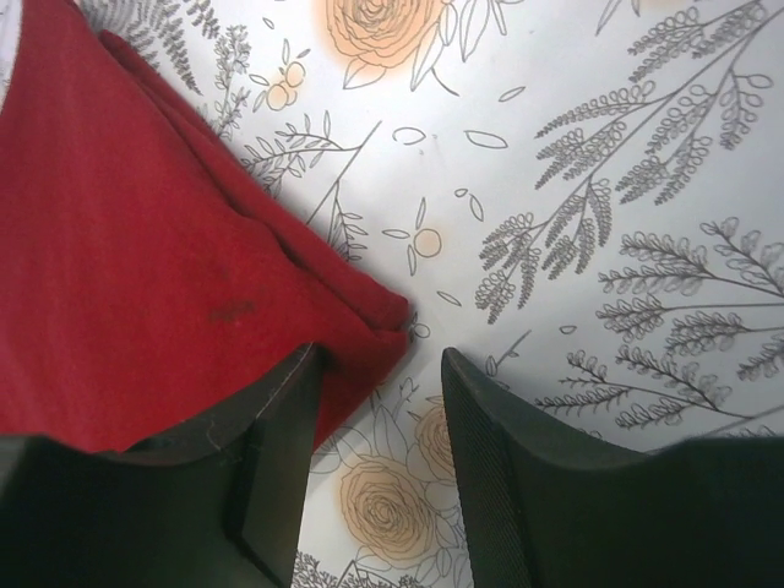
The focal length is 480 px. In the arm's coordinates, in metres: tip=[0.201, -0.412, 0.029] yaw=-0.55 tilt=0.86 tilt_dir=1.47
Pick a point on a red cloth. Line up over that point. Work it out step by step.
Red cloth: at (162, 282)
Going straight down, the gripper lands at: (377, 356)
Gap right in the image ≈ -0.078 m
Gap up in the image ≈ 0.020 m
Image right, in the arm's axes = (cos(yaw), sin(yaw)) = (cos(-0.55), sin(-0.55)) = (0.853, -0.523)
Image up, in the arm's axes = (-sin(yaw), cos(yaw)) = (0.523, 0.853)
Move = gap right × image right + gap up × image up = -0.078 × (0.853, -0.523) + 0.020 × (0.523, 0.853) = (-0.056, 0.058) m
New position = tip + move = (0.201, -0.412) + (-0.056, 0.058) = (0.145, -0.354) m
Distance to move = √((-0.056)² + 0.058²) = 0.081 m
Lined up before the move (within 0.02 m)? 0.081 ≥ 0.02, so no
